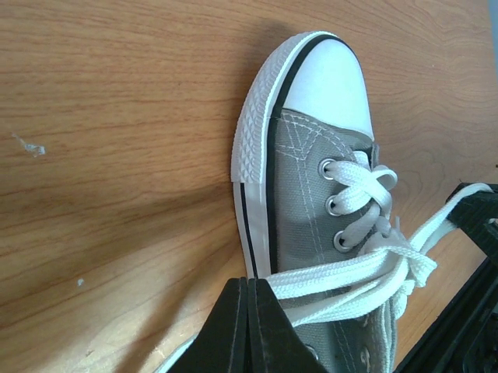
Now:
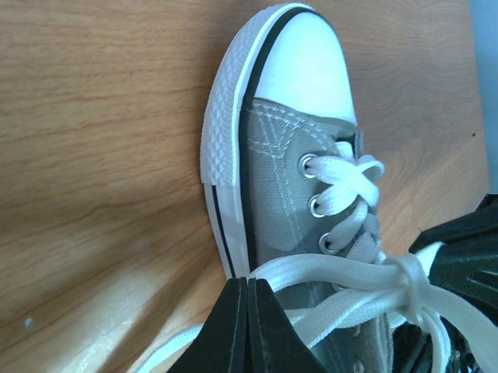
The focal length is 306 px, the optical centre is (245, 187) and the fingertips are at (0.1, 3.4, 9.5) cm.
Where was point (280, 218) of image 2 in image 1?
[300, 213]
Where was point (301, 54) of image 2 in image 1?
[325, 74]
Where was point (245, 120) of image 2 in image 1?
[274, 127]
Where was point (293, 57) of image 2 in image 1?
[318, 75]
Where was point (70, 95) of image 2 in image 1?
[130, 97]
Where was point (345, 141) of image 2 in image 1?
[362, 151]
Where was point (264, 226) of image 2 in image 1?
[286, 219]
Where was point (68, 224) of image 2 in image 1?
[119, 204]
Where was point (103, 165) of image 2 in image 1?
[150, 157]
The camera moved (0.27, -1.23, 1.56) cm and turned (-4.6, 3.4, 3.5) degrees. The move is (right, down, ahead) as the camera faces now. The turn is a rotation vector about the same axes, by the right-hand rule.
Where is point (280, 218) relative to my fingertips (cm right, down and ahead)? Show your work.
Match in image 1: (300, 213)
Lens distortion: small
With the camera's turn undone = (300, 213) rotated by (4.6, -3.4, -3.5) degrees = (282, 185)
Disparity in y = 185 - 218 = -33 px
Pixels from centre = 185 - 187 = -2 px
Depth = (focal length * move down - pixels from centre * move ahead) / disparity = (306 * (-1.23) - (-2) * 1.56) / (-33) = (-376.38 - (-3.12)) / (-33) = -373.26 / (-33) = 11.3 cm
Right of the camera = (x - centre x) * depth / focal length = (280 - 245) * 11.3 / 306 = 1.3 cm
Down from the camera = (y - centre y) * depth / focal length = (218 - 187) * 11.3 / 306 = 1.1 cm
Offset = (right, down, depth) - fingertips = (1.3, 1.1, 11.3) - (0.1, 3.4, 9.5) = (1.2, -2.3, 1.8) cm
Between the fingers? no
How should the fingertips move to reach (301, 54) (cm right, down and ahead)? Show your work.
Match in image 1: (325, 74)
Lens distortion: small, but there's too little parallax to triangulate reliably
Depth by eye ~ 12.4 cm
Right of the camera = (x - centre x) * depth / focal length = (301 - 245) * 12.4 / 306 = 2.3 cm
Down from the camera = (y - centre y) * depth / focal length = (54 - 187) * 12.4 / 306 = -5.4 cm
Offset = (right, down, depth) - fingertips = (2.3, -5.4, 12.4) - (0.1, 3.4, 9.5) = (2.2, -8.8, 2.9) cm
Between the fingers? no
